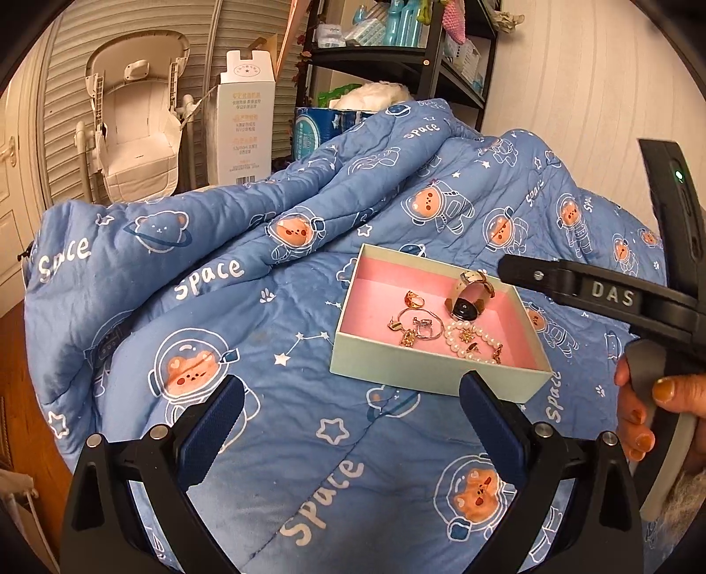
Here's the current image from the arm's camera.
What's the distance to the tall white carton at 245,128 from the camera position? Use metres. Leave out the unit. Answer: 0.421
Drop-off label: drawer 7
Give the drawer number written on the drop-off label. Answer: Drawer 7
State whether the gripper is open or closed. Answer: Open
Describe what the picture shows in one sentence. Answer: A gripper's jaws reach over a blue quilt printed with cartoon astronauts and the word "space", where an open box with a pink interior holds several pieces of jewelry.
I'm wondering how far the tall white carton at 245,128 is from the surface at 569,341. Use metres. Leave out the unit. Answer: 0.662
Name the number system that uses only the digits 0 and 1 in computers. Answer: Binary
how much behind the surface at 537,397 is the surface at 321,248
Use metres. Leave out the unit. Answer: 0.150
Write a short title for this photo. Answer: Jewelry Box on a Space Quilt
